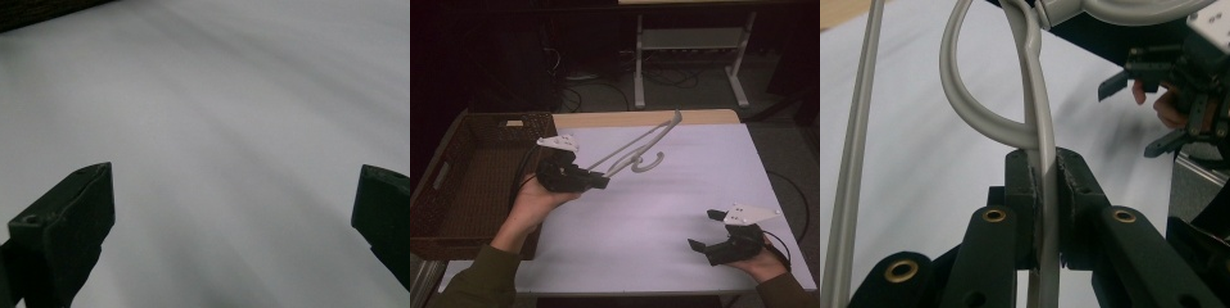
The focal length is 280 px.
Which of the surface at [1078, 291] and the surface at [1012, 191] is the camera farther from?
Answer: The surface at [1078, 291].
What distance separates the surface at [926, 167] from the camera?
Answer: 29.1 cm.
For the surface at [929, 199] and the surface at [990, 238], how much farther from the camera is the first?
Answer: 21.0 cm.
In this picture, how far from the camera is the surface at [1218, 74]?
Answer: 28.1 cm.
Has the surface at [891, 216] got more than 10 cm of space between it and the camera?
Answer: Yes.
how far between the surface at [1012, 191] and the surface at [929, 199]
Answer: 21.6 cm.
Determine the distance from the surface at [926, 167] to the surface at [891, 216].
Answer: 6.1 cm.
